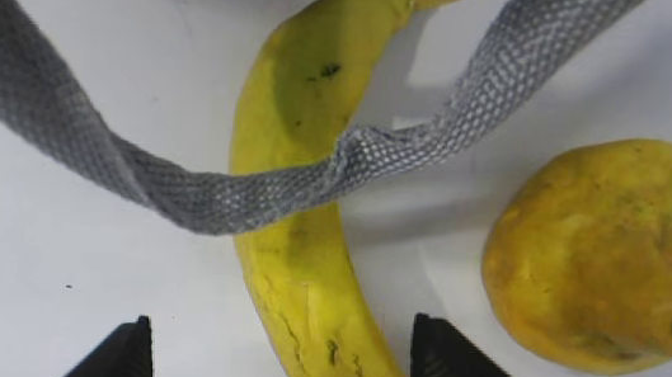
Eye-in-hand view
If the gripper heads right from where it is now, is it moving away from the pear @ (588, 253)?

no

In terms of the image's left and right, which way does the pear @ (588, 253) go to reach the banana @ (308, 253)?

left

